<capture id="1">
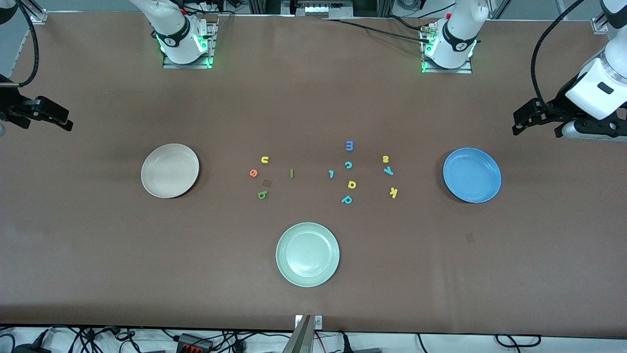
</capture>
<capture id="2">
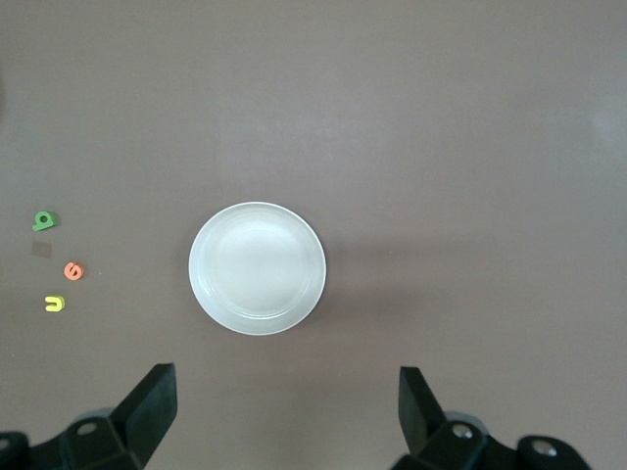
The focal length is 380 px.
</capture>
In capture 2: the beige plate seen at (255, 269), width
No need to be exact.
20 centimetres
